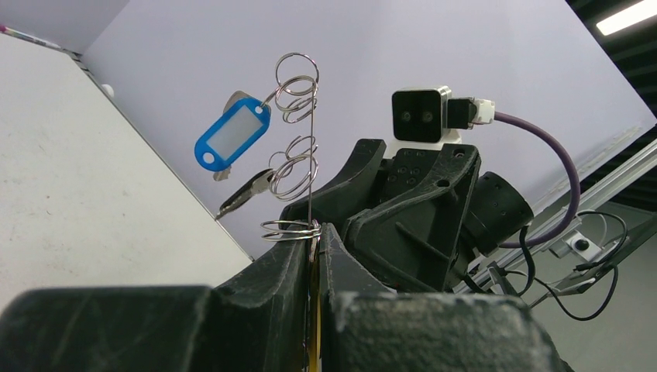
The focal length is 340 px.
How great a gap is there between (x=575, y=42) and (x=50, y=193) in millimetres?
990

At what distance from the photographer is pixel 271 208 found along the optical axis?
809 mm

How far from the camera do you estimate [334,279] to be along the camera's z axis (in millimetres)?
83

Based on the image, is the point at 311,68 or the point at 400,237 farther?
the point at 311,68

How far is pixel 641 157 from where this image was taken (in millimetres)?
710

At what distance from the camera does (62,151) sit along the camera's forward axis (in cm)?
51.9

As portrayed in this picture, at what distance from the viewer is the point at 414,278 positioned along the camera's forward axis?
0.188m

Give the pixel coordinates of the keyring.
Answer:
(311, 154)

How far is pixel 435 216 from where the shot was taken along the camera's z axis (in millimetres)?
209

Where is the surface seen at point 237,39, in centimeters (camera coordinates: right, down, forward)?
(-20.6, -34.8, 77.0)

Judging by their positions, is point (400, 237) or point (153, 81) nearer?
point (400, 237)

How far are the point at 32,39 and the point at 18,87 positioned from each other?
0.228 meters

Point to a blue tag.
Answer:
(231, 136)

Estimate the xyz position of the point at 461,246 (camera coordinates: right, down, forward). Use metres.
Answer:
(0.120, 0.050, 0.297)

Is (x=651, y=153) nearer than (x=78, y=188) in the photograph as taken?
No

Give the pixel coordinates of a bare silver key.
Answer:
[244,194]

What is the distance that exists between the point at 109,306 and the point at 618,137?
3.137ft

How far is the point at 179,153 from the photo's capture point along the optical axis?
814 mm

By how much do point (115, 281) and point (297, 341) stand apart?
44.0 cm

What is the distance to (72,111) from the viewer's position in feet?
1.998
